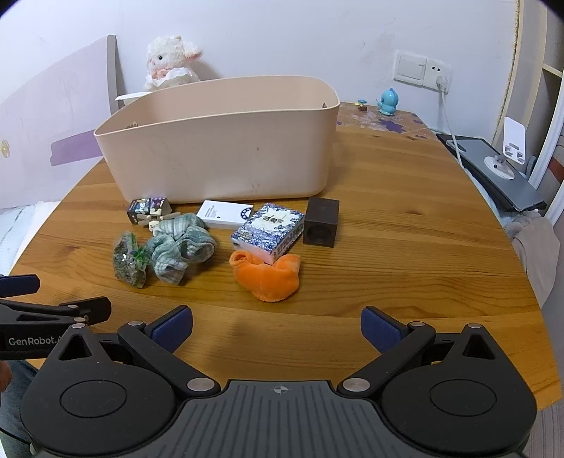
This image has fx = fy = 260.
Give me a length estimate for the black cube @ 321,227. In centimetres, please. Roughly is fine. 5 cm
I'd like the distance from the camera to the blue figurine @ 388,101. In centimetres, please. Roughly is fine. 52 cm
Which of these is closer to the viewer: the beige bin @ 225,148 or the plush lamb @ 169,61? The beige bin
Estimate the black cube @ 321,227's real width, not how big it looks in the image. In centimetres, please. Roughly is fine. 3 cm
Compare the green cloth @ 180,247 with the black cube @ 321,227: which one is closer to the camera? The green cloth
